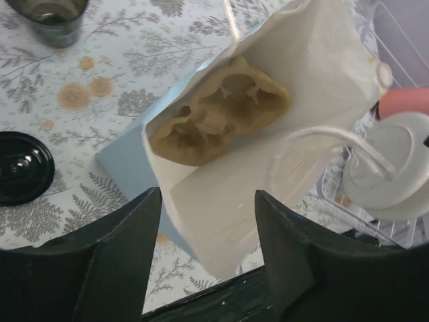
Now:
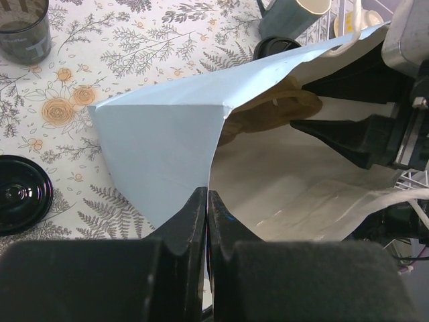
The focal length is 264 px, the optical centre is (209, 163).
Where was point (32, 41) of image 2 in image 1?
[65, 32]
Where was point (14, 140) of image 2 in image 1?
[27, 116]
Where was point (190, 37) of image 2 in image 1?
[211, 51]
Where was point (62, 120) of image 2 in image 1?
[76, 106]
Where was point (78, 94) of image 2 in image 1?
[95, 85]
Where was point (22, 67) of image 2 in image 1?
[48, 48]
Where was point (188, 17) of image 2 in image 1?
[214, 31]
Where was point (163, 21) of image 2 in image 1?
[190, 30]
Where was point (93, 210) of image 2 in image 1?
[87, 196]
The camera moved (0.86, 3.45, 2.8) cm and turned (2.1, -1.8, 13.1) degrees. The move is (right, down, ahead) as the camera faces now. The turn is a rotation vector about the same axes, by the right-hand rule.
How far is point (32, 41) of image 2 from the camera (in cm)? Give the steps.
Same point in image 1: (65, 32)
Lens distortion: small
Without the rotation = (65, 32) rotated by (-2.1, 1.8, -13.1) degrees = (54, 80)
Disparity in y = 80 - 41 = 39 px
Pixels from centre = 80 - 163 = -83 px
Depth = (focal length * move down - pixels from centre * move ahead) / disparity = (264 * 3.45 - (-83) * 2.8) / 39 = (910.8 - (-232.4)) / 39 = 1143.2 / 39 = 29.3 cm
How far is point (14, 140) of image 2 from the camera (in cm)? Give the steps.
Same point in image 1: (27, 116)
Lens distortion: small
Without the rotation = (27, 116) rotated by (-2.1, 1.8, -13.1) degrees = (35, 167)
Disparity in y = 167 - 140 = 27 px
Pixels from centre = 167 - 163 = 4 px
Depth = (focal length * move down - pixels from centre * move ahead) / disparity = (264 * 3.45 - 4 * 2.8) / 27 = (910.8 - 11.2) / 27 = 899.6 / 27 = 33.3 cm
